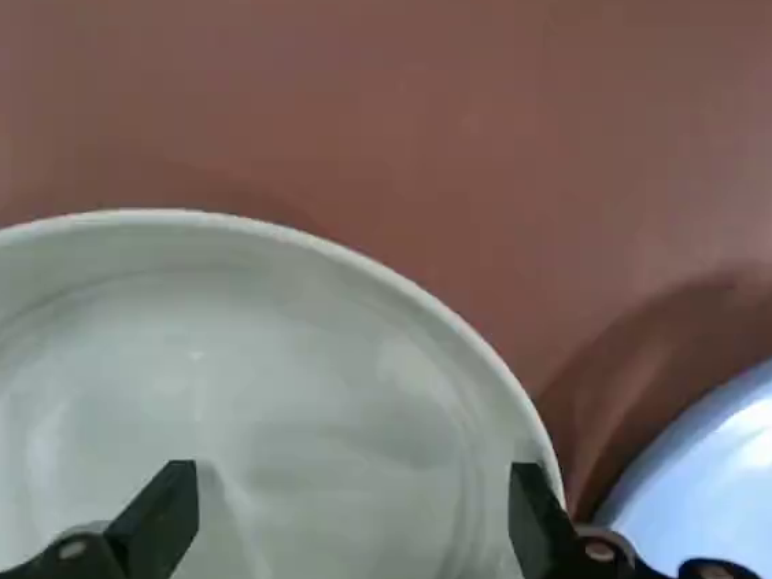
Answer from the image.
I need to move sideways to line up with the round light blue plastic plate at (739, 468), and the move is 11.9 centimetres to the right.
